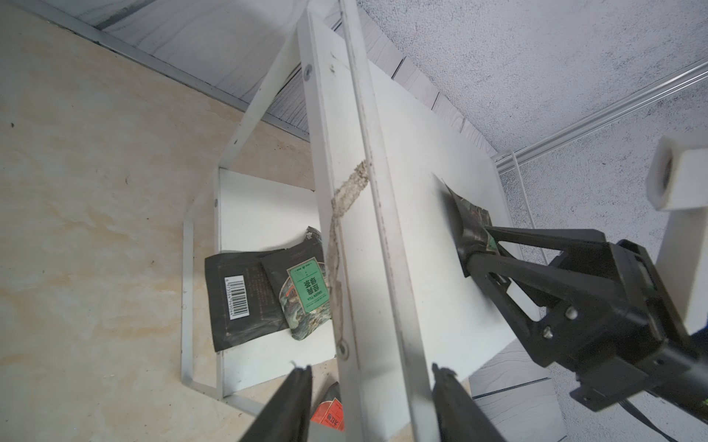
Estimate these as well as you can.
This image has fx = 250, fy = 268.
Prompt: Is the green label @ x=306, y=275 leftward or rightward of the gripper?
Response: left

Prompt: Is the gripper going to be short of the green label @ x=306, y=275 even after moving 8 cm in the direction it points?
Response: yes

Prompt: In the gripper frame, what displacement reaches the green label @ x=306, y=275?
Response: left: 6.1 cm, then down: 7.2 cm, then forward: 16.0 cm

